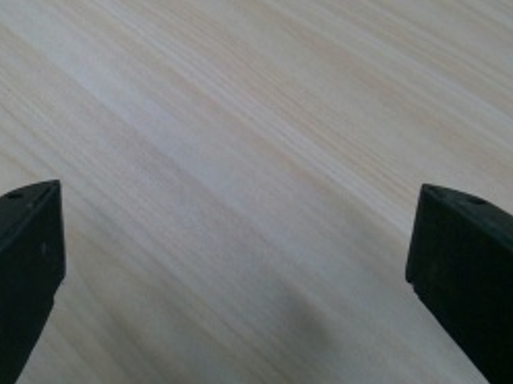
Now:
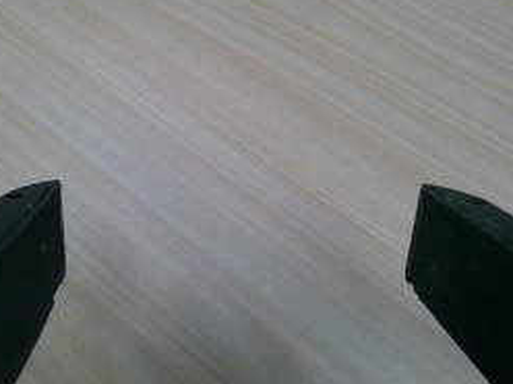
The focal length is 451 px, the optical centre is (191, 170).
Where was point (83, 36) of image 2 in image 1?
[139, 5]
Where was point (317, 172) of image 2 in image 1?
[393, 162]
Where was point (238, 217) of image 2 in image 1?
[311, 209]
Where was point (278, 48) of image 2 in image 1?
[347, 25]
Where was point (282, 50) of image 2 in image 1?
[351, 27]
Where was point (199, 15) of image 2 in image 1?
out of view
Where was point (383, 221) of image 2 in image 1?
hidden
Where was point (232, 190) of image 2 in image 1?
[303, 179]
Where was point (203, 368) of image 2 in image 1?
[278, 373]
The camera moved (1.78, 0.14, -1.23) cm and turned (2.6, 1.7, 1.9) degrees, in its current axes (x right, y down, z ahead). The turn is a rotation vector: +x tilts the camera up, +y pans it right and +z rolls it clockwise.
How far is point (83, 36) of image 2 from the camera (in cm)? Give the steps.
Same point in image 1: (139, 5)
Lens distortion: small
With the camera's turn undone = (139, 5) rotated by (-2.6, -1.7, -1.9) degrees = (121, 29)
Parallax in x = 121 - 83 = 38 px
Pixels from centre = 121 - 191 = -70 px
Depth = (focal length · move right - pixels from centre · move ahead) / parallax = (451 · 1.78 - (-70) · (-1.23)) / 38 = (802.78 - 86.1) / 38 = 716.68 / 38 = 18.9 cm
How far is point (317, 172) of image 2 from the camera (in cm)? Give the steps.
Same point in image 1: (393, 162)
Lens distortion: small
With the camera's turn undone = (393, 162) rotated by (-2.6, -1.7, -1.9) degrees = (377, 176)
Parallax in x = 377 - 317 = 60 px
Pixels from centre = 377 - 191 = 186 px
Depth = (focal length · move right - pixels from centre · move ahead) / parallax = (451 · 1.78 - 186 · (-1.23)) / 60 = (802.78 - (-228.78)) / 60 = 1031.56 / 60 = 17.2 cm
